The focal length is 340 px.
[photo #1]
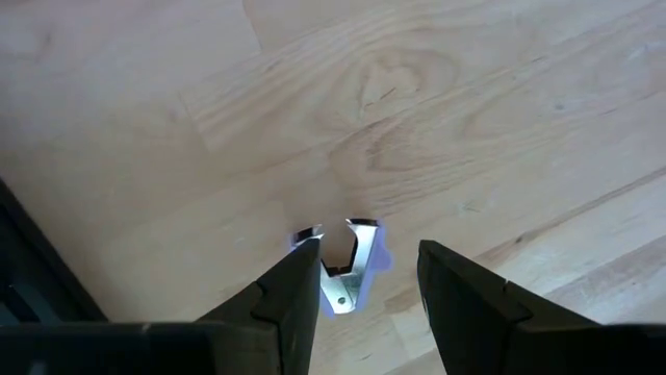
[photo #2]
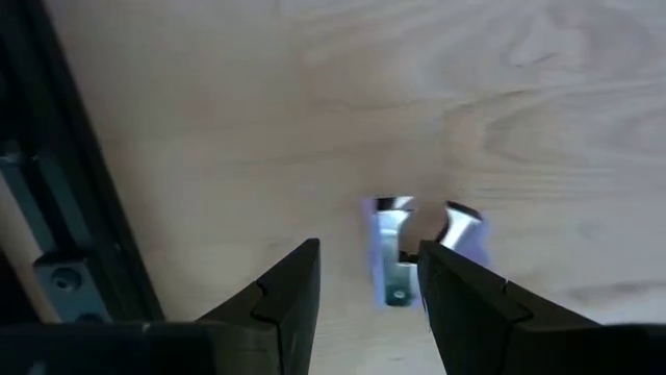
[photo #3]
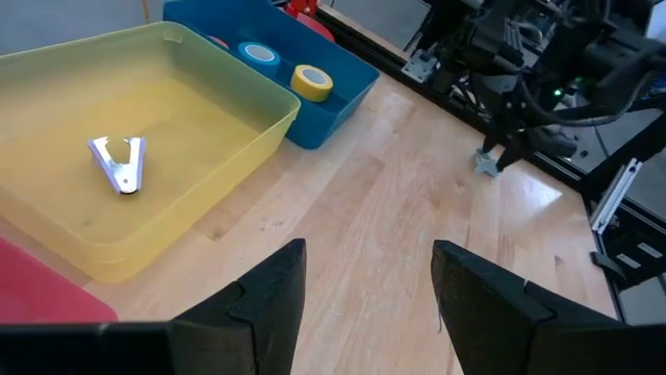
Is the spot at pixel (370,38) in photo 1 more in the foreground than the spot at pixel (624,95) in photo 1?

yes

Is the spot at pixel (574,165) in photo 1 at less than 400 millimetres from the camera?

yes

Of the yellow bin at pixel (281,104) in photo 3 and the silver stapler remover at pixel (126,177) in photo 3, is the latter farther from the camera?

no

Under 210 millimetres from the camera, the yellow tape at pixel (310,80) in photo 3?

no

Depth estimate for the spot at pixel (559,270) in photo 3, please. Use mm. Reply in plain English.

It's 468 millimetres away.

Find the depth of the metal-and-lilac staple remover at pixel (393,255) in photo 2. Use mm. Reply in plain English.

About 137 millimetres from the camera.

